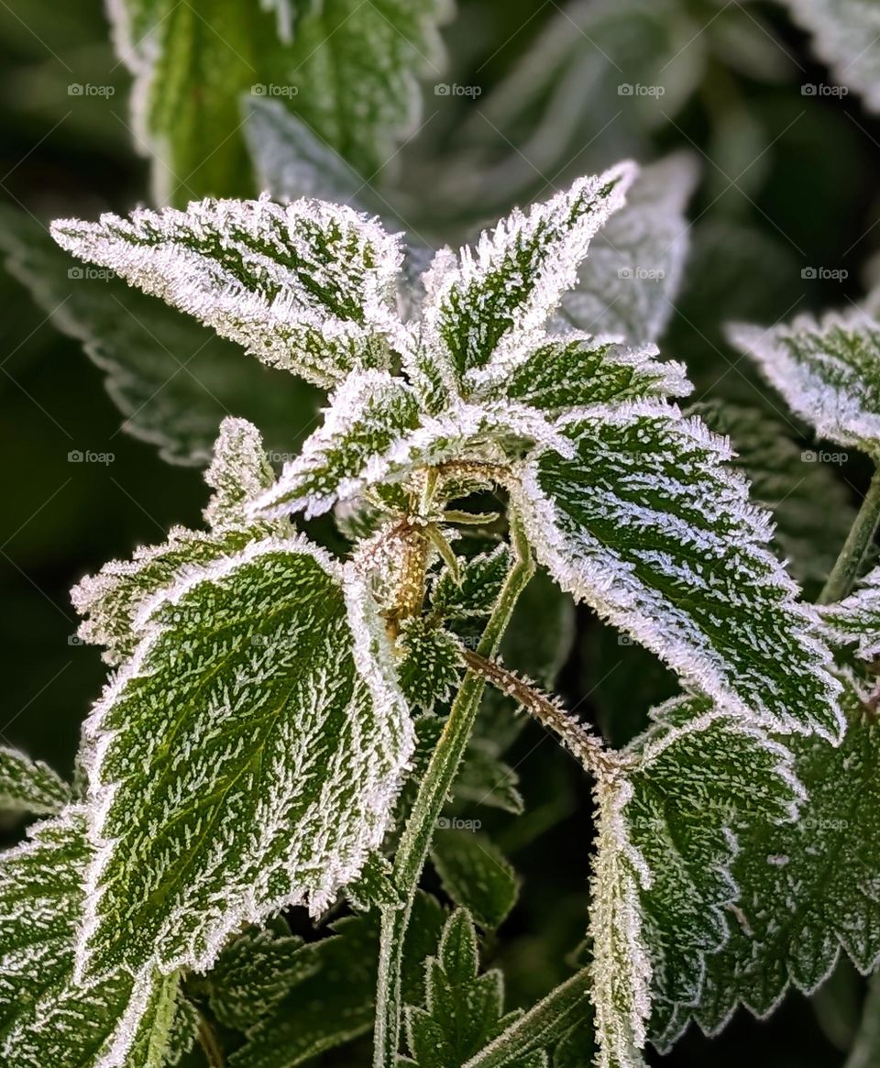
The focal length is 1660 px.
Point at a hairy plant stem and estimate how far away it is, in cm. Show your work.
Pixel: (551, 716)
Edge pixels: (466, 649), (620, 771)
Apparent size = √((620 - 466)² + (771 - 649)²) = 196 px
True size ≈ 1.9 cm
Distance = focal length × true size / apparent size = 1660 × 1.9 / 196 = 16.1 cm
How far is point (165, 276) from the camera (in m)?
0.148
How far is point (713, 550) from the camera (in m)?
0.146
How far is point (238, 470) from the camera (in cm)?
16.7
